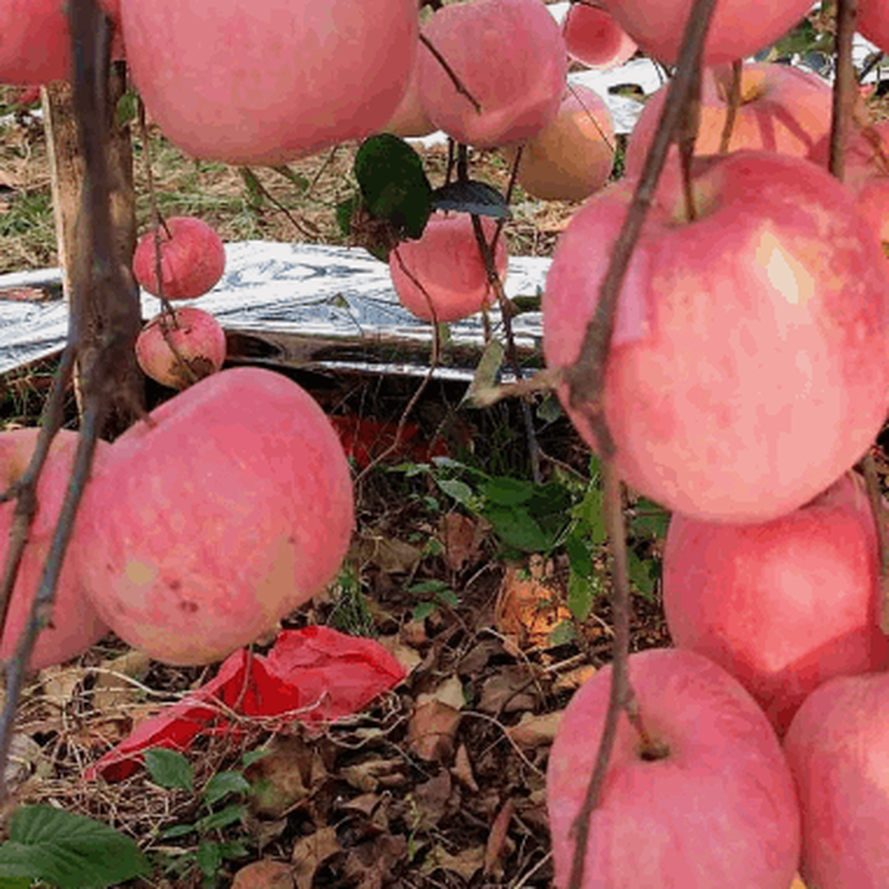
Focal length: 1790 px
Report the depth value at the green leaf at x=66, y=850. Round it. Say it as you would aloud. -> Seventy-two centimetres
